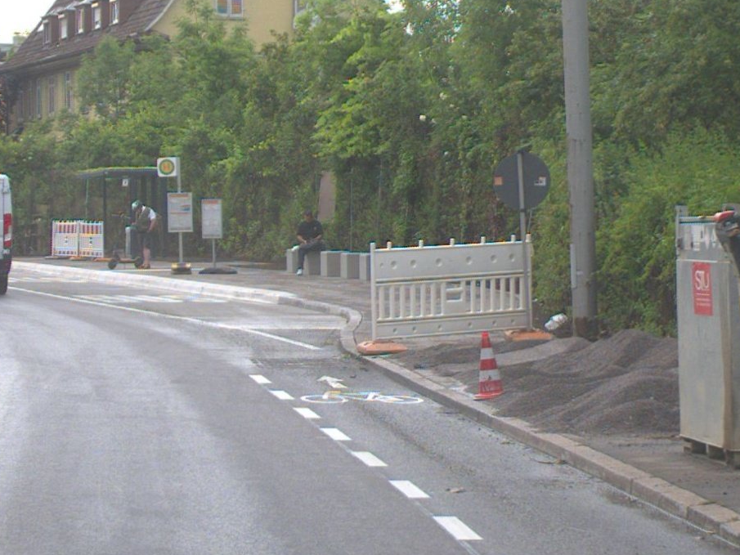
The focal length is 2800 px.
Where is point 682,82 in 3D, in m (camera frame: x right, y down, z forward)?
(3.27, -2.03, 29.43)

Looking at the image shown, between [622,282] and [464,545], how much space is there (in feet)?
51.0

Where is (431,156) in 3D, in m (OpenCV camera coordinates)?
(1.24, -2.43, 56.73)

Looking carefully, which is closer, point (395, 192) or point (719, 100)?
point (719, 100)

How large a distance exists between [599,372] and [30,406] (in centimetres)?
504

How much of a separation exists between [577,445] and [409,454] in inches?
42.7

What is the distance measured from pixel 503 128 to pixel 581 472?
34.5 m

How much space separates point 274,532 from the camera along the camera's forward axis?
1334 centimetres

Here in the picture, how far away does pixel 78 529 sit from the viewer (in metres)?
13.3

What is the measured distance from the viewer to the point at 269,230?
7502cm

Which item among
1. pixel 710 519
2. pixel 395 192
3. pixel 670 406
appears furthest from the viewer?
pixel 395 192

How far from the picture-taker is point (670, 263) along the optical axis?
85.5 ft

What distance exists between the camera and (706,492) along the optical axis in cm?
1476

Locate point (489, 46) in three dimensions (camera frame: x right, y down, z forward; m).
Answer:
(1.96, -3.77, 46.16)

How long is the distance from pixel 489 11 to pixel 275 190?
3099cm

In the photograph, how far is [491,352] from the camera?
26.3 metres

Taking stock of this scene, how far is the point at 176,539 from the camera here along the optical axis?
514 inches

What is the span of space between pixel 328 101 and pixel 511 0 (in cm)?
2157

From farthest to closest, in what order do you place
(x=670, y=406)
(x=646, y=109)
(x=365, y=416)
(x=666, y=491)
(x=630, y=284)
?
(x=646, y=109), (x=630, y=284), (x=365, y=416), (x=670, y=406), (x=666, y=491)

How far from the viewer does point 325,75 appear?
68.4 metres

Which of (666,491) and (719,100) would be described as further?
(719,100)

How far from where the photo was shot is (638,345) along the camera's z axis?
23.6 metres
